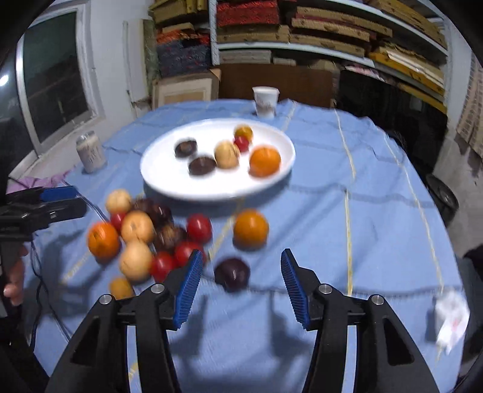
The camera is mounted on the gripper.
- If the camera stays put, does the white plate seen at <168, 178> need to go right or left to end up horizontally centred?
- right
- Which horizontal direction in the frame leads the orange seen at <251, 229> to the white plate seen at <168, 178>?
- left
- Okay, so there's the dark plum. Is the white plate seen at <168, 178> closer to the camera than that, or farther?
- farther
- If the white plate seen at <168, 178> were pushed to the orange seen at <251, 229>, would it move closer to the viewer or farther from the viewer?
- closer
